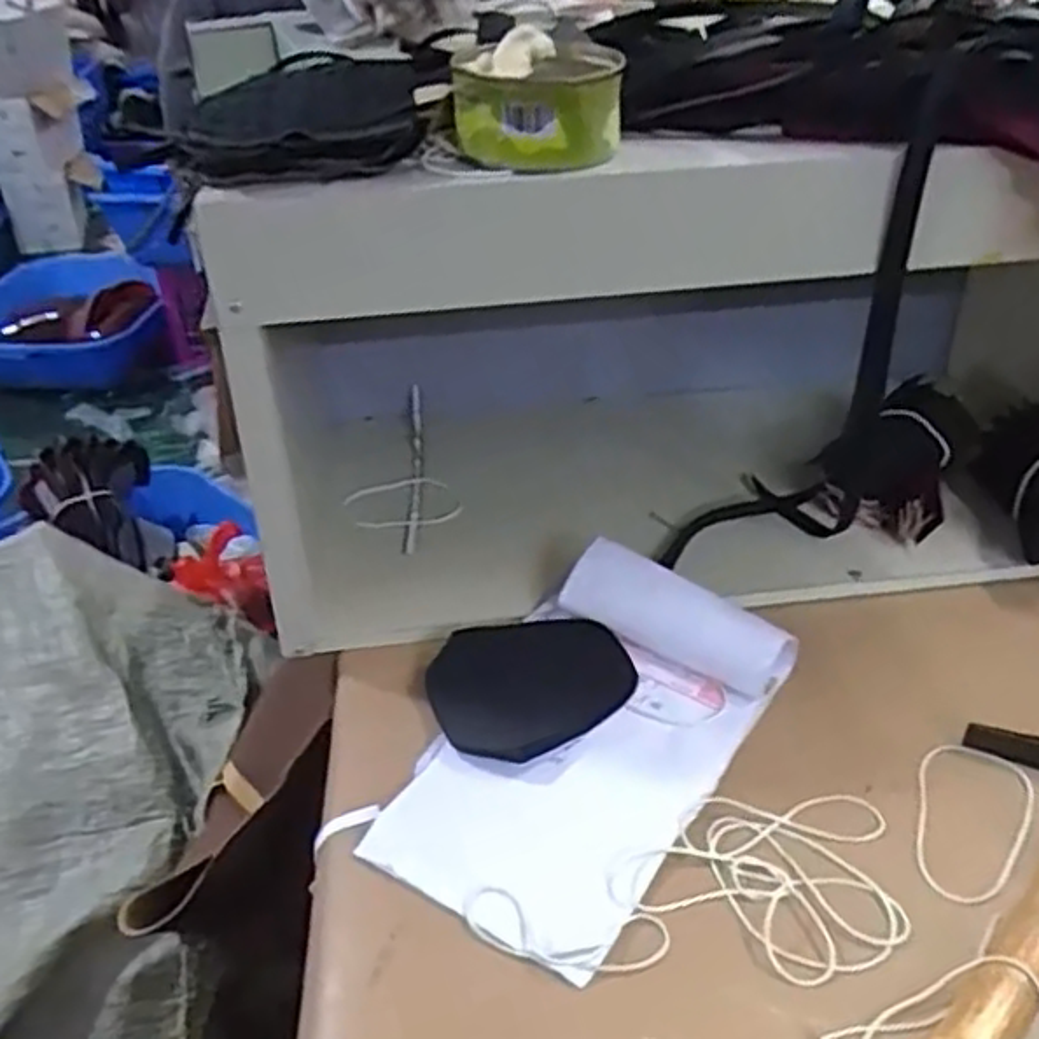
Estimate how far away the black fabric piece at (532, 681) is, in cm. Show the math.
Endpoints: (427, 700), (638, 677)
Actual size ≈ 12.1 cm
Size in the image = √((638 - 427)² + (700 - 677)²) = 212 px
Focal length ≈ 980 px
Distance from the camera = focal length × actual size / size in the image = 980 × 12.1 / 212 = 55.9 cm
